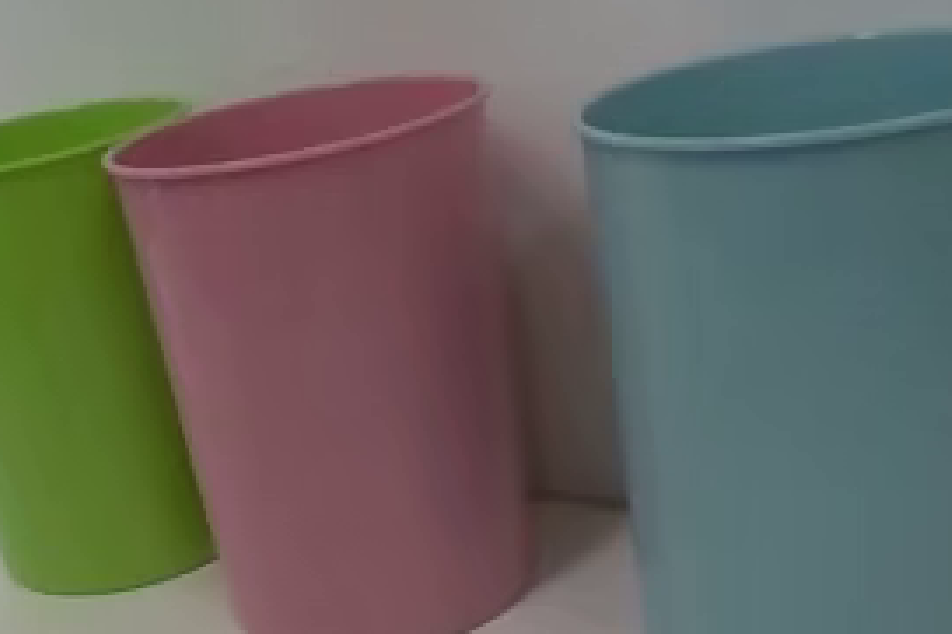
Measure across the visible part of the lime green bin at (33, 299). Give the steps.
True size ≈ 26.0 cm
Opposite edges: (24, 119), (58, 590)
Size in pixels = √((58 − 24)² + (590 − 119)²) = 472 px
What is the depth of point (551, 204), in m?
0.64
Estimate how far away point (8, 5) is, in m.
0.77
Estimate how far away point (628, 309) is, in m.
0.47
